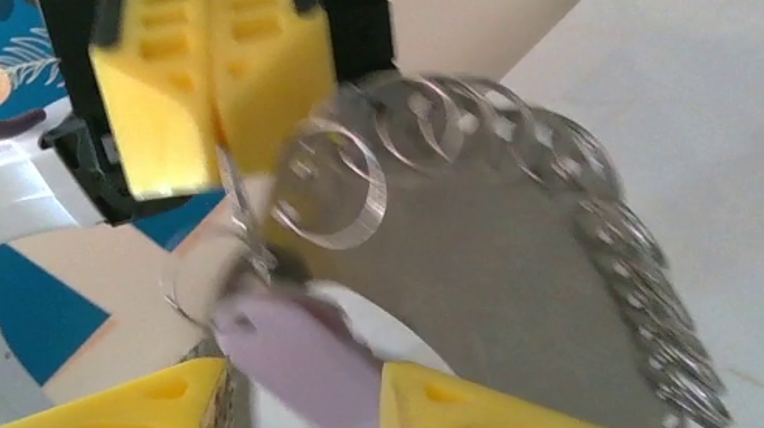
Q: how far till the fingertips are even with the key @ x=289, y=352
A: I'd say 0.015 m.
